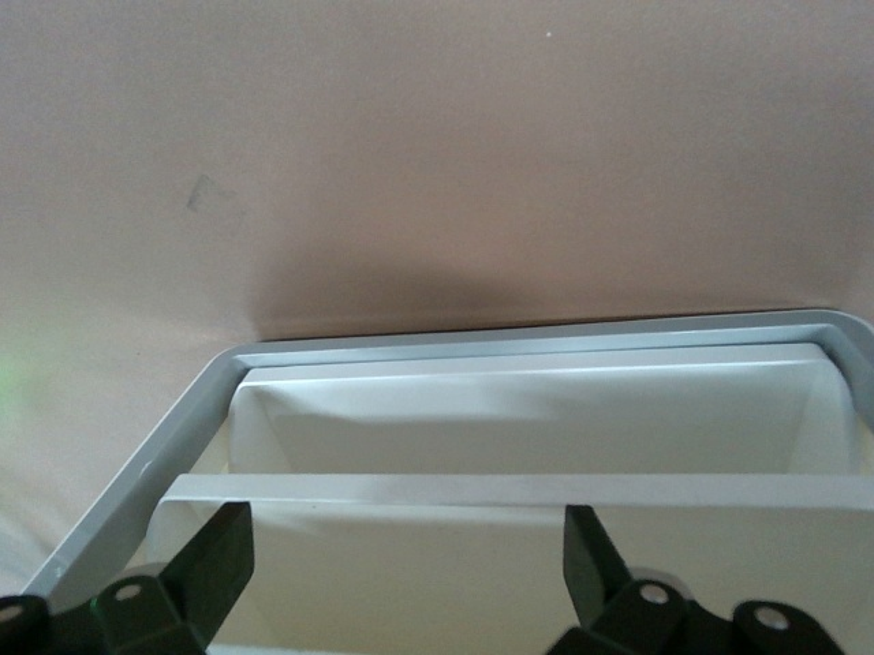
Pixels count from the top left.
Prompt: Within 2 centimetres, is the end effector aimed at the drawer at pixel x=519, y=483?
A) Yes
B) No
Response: B

